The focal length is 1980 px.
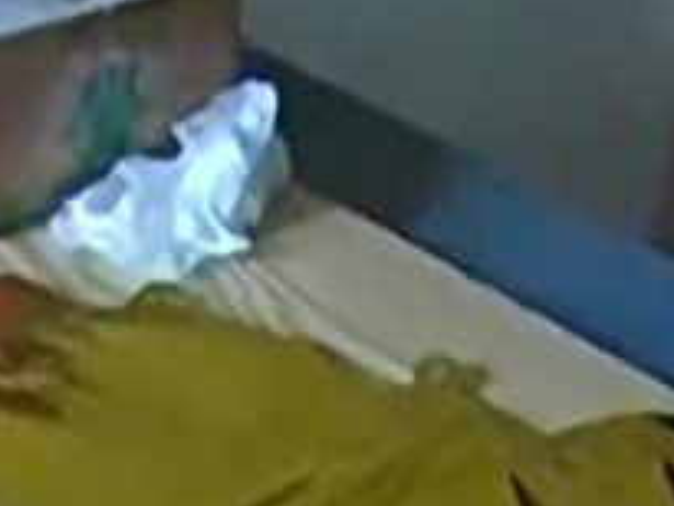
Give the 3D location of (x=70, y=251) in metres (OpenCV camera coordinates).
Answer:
(-0.087, -0.001, 0.654)

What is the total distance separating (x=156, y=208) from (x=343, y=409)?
11.2 centimetres

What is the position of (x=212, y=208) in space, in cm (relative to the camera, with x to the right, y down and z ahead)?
(-4.1, -1.5, 65.8)

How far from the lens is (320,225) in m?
0.678

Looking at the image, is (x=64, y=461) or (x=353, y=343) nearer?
(x=64, y=461)

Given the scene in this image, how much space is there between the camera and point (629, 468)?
1.886 feet

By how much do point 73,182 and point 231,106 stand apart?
0.198 ft

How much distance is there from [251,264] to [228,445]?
0.293 feet

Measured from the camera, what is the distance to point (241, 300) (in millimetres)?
636

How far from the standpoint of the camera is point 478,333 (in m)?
0.628

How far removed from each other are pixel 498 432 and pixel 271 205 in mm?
131

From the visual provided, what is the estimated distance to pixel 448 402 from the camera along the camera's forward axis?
23.35 inches

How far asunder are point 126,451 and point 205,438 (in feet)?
0.078

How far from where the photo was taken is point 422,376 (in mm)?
595

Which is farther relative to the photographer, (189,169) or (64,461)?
(189,169)

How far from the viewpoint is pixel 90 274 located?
0.646 metres

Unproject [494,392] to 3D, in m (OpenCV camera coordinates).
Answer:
(0.048, 0.043, 0.606)

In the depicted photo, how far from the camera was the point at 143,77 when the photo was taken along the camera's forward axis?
679 mm

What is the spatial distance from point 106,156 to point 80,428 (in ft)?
0.463

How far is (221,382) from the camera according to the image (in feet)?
1.927

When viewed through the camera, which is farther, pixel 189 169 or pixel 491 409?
pixel 189 169
